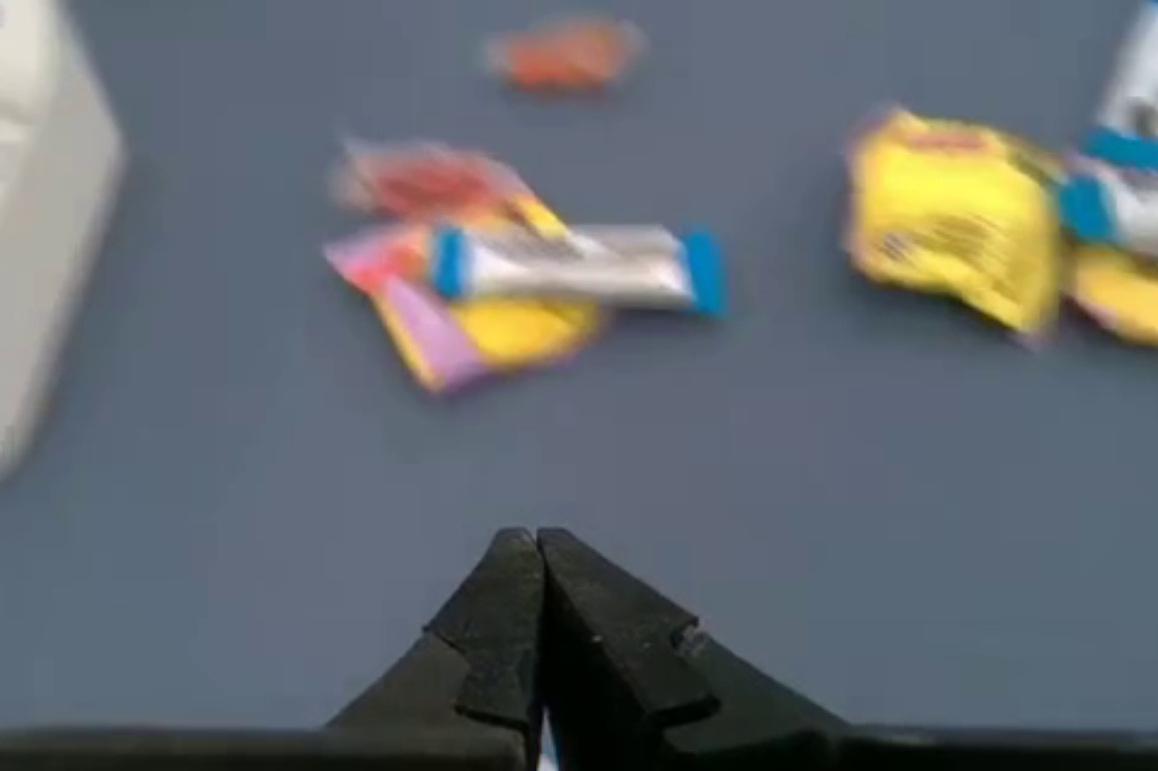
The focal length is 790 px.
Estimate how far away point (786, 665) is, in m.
0.204
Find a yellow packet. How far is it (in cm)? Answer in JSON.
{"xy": [956, 225], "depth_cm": 23.9}
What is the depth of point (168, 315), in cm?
28.8
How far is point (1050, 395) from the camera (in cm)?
23.1
